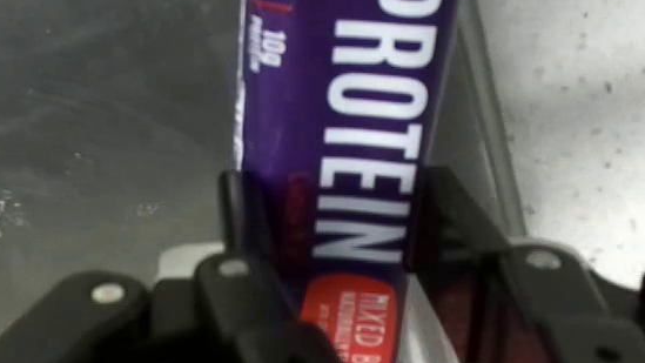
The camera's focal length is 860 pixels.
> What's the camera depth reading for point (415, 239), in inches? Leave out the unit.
6.5
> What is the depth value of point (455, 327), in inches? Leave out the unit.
5.9
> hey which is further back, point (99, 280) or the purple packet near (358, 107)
purple packet near (358, 107)
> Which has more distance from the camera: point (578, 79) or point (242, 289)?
point (578, 79)
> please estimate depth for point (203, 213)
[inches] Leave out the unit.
15.9
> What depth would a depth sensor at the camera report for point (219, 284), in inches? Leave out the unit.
4.9
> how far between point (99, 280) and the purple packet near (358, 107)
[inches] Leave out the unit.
2.1
